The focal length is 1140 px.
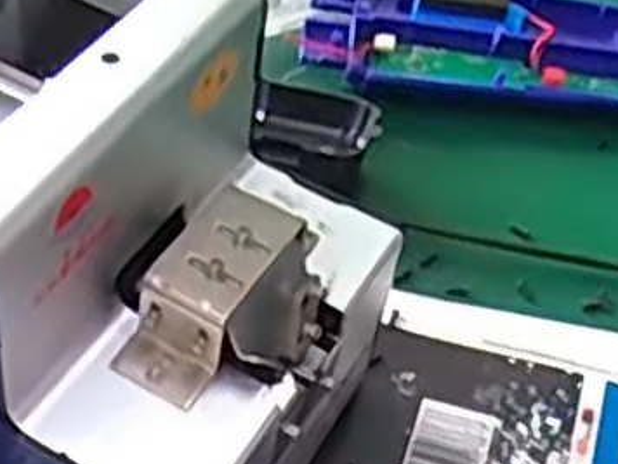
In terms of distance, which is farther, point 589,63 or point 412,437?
point 589,63

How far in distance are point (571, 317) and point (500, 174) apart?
71 millimetres

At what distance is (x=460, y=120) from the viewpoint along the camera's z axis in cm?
49.9

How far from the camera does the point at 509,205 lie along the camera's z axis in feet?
1.541

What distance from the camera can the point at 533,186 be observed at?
476mm

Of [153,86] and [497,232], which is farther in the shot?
[497,232]

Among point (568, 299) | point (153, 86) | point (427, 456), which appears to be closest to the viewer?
point (153, 86)

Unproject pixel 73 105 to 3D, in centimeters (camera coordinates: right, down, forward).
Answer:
(-6.1, -3.3, 29.0)

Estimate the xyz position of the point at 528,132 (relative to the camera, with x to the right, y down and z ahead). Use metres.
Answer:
(0.093, -0.042, 0.498)

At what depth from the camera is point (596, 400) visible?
404mm

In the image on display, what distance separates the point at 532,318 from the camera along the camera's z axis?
0.428m

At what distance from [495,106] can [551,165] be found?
0.122 ft

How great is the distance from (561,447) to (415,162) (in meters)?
0.139

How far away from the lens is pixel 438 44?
519 mm

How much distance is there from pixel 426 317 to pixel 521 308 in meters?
0.037

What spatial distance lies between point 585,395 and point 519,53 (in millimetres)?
177

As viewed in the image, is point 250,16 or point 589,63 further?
point 589,63

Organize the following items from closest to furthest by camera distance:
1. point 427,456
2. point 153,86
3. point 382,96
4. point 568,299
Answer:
point 153,86 → point 427,456 → point 568,299 → point 382,96

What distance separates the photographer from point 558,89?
507mm

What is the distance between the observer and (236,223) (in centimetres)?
31.2

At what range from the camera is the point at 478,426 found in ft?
1.300

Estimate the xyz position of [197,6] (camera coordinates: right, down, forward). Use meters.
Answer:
(-0.031, -0.062, 0.315)

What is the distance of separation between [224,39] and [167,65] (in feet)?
0.075
